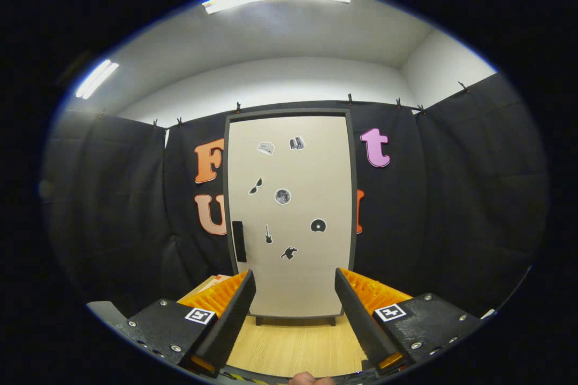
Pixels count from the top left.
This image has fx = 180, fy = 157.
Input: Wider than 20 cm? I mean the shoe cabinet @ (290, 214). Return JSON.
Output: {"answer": true}
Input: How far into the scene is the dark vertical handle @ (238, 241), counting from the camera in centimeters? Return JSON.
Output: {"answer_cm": 44.7}
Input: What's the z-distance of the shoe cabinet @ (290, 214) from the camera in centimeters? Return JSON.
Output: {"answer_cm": 45.0}
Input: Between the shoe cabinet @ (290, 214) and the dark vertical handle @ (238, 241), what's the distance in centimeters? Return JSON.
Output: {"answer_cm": 16.5}
